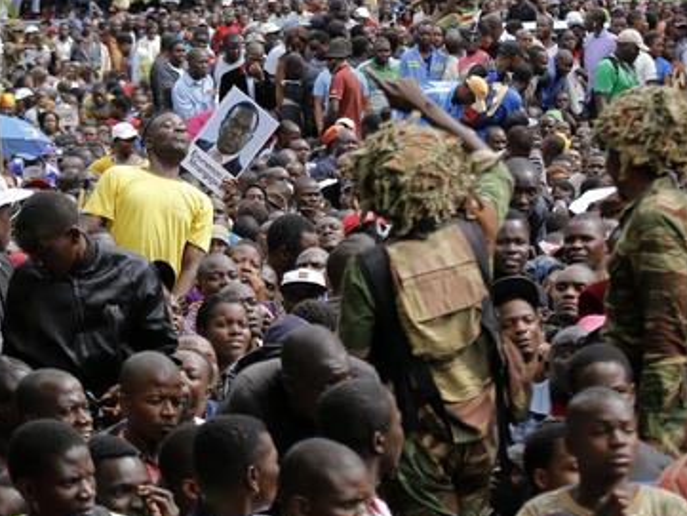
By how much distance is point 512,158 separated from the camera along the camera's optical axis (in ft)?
44.4

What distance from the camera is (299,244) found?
1072 centimetres

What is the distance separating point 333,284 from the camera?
9056mm

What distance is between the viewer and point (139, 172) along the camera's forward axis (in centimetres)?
990

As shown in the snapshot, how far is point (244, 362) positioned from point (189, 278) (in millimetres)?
1838

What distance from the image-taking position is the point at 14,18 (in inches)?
1256

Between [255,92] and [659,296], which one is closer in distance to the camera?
[659,296]

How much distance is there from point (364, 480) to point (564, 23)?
1984cm

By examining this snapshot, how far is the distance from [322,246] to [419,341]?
390 cm

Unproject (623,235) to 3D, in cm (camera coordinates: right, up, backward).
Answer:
(91, 8, -752)

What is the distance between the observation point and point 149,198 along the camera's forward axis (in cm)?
971

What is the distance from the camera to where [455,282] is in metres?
7.27

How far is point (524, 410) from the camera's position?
8024 millimetres

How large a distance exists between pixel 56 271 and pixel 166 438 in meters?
1.23

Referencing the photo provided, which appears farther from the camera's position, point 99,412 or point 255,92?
point 255,92

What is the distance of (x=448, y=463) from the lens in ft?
24.2

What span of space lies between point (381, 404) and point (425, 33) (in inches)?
580

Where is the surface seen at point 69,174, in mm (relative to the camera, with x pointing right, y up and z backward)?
(-1795, 548, -14777)

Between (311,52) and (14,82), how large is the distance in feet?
15.2

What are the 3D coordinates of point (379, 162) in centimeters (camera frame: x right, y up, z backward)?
(12, 31, -737)
